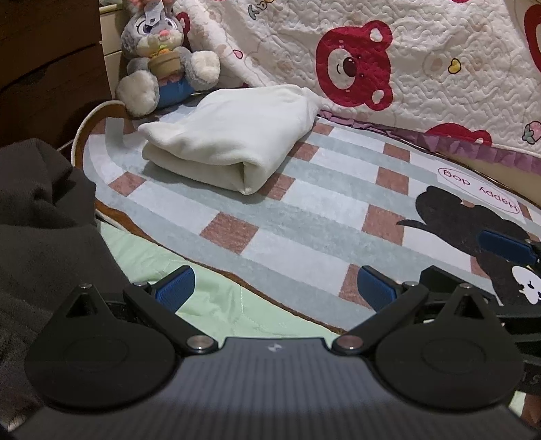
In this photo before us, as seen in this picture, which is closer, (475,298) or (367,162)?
(475,298)

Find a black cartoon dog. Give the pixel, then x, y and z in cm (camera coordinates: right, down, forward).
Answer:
(475,233), at (38.5, 3.1, 36.7)

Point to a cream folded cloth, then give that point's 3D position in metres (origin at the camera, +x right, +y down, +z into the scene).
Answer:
(229, 138), at (-0.061, -0.122, 0.368)

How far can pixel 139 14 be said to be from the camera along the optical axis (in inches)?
18.96

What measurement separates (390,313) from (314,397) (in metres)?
0.04

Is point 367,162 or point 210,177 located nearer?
point 210,177

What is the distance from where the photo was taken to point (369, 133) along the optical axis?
0.60 meters

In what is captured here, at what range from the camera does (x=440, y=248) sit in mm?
346

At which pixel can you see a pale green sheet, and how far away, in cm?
[209, 302], 26.2 cm

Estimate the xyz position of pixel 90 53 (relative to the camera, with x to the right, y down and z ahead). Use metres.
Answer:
(-0.377, -0.339, 0.346)

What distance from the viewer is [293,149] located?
20.51 inches

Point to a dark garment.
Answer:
(41, 216)

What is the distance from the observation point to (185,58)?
58.8cm

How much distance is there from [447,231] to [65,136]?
76.8cm

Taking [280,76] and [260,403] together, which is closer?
[260,403]

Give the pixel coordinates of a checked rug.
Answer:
(305,216)

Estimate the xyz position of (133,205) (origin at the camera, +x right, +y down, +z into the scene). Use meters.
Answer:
(-0.232, -0.023, 0.389)

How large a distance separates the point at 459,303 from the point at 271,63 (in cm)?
75.2

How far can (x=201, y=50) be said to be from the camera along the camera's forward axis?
0.66 meters

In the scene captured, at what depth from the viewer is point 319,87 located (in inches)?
24.74

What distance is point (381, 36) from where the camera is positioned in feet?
1.49

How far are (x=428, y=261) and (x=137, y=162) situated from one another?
1.856 ft
